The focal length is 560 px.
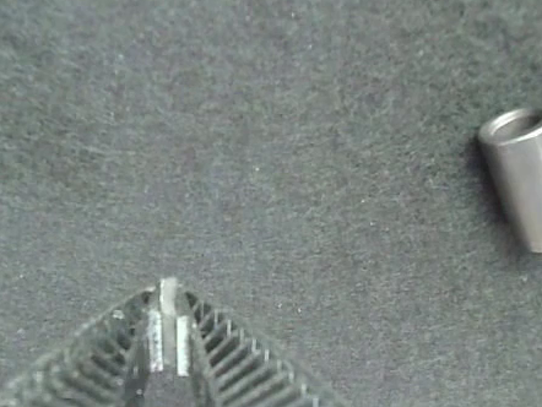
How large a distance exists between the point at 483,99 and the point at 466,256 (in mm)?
43

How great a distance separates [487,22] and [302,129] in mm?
49

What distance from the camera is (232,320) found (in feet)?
0.38

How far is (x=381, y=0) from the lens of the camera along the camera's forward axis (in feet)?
0.43

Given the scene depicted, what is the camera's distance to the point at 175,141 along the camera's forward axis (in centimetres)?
13.8

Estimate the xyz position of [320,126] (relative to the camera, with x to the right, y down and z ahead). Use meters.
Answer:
(0.012, -0.019, 0.140)

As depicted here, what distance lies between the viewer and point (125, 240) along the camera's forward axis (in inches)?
5.73

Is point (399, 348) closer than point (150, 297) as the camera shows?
No

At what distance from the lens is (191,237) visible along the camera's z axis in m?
0.15

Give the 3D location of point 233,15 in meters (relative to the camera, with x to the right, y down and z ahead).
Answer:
(-0.009, -0.044, 0.130)

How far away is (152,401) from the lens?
162 mm

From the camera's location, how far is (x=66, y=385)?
0.298 ft

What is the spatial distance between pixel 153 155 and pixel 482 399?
0.12 m

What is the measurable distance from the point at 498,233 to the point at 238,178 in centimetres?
7.2

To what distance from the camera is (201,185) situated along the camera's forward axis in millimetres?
143

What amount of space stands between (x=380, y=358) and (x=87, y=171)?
0.325 feet

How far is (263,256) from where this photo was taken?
0.15 metres

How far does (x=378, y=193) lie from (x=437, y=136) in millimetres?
20

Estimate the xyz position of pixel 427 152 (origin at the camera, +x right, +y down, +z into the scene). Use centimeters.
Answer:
(3.9, -1.3, 14.5)
